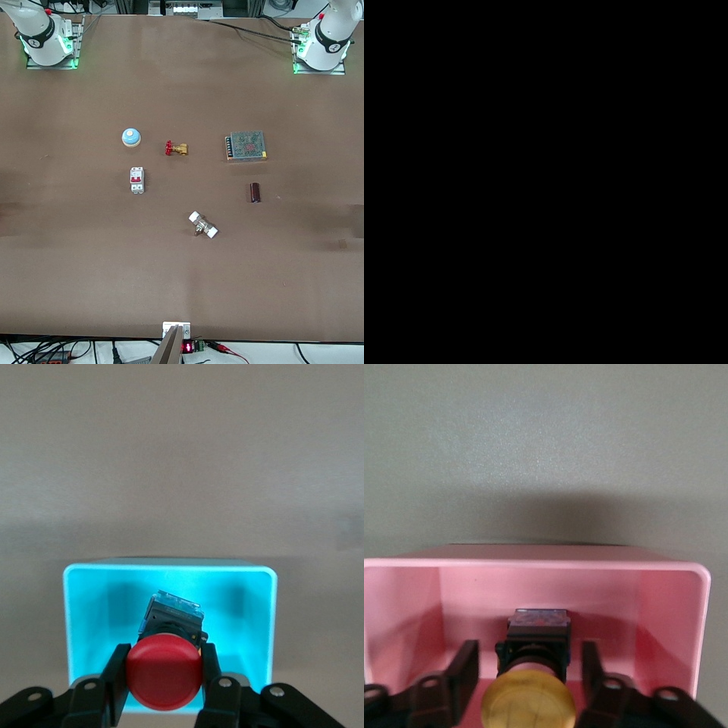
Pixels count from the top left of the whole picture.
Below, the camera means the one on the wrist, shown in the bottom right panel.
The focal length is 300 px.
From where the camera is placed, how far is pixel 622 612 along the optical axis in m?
0.19

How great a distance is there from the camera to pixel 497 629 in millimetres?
197

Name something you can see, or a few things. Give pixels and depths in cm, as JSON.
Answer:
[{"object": "yellow button", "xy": [529, 709], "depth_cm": 11.4}, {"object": "pink bin", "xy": [535, 564], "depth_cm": 11.5}]

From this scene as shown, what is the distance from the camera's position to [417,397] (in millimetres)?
174

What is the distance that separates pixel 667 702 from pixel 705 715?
1.2 cm

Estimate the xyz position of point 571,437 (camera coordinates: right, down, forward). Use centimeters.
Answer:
(1.5, -6.3, 17.5)

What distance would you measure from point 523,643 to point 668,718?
75 mm

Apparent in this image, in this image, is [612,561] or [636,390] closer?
[612,561]

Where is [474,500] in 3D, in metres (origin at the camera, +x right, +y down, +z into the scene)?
(-0.043, -0.027, 0.183)

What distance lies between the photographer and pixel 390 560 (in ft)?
0.39

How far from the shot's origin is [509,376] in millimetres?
170

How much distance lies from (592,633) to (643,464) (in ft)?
0.36

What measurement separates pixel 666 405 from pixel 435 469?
0.14 meters

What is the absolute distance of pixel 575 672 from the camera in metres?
0.20

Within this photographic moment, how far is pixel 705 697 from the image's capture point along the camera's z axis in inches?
8.00

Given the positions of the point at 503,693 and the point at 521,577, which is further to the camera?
the point at 521,577

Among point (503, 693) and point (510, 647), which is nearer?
point (503, 693)

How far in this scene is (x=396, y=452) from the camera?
0.589 ft
